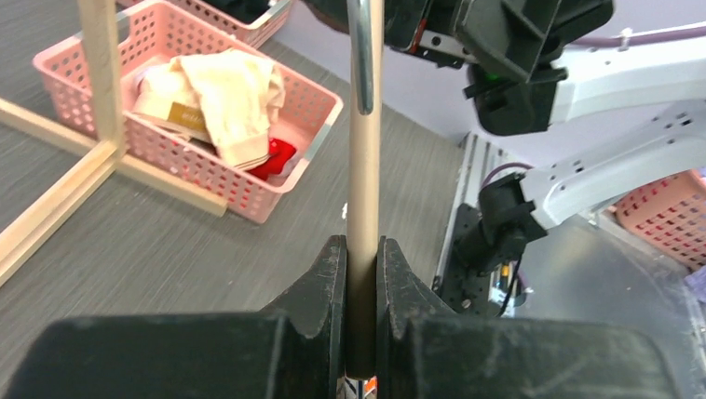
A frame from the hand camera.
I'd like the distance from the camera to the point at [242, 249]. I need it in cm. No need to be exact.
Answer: Depth: 47 cm.
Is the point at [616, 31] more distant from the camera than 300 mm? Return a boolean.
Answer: true
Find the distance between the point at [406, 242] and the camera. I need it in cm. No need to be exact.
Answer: Its depth is about 57 cm.
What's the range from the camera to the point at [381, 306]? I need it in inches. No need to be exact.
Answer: It's roughly 3 in from the lens.
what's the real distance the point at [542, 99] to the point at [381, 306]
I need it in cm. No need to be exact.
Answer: It's about 30 cm.
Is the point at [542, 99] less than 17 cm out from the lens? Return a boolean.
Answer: false
